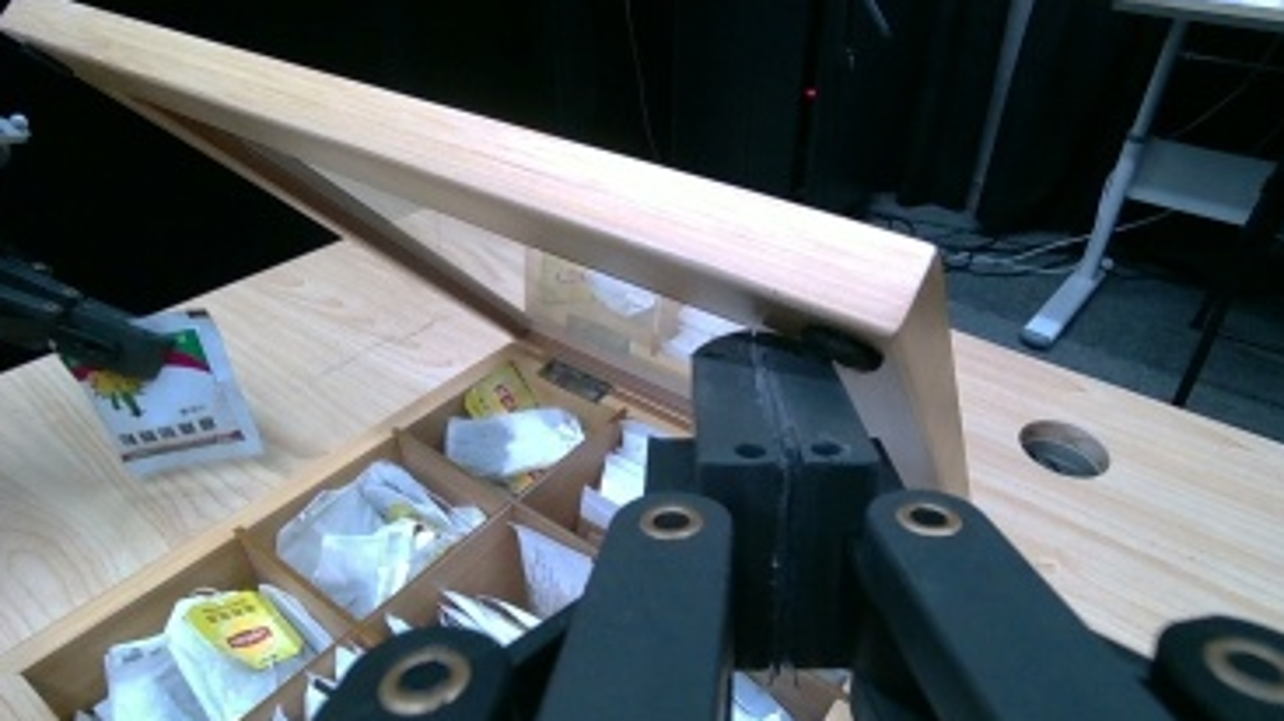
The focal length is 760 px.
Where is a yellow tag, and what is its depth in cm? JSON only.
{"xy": [236, 621], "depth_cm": 25.6}
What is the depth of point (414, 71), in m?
1.11
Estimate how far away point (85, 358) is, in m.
0.35
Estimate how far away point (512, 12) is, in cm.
122.7
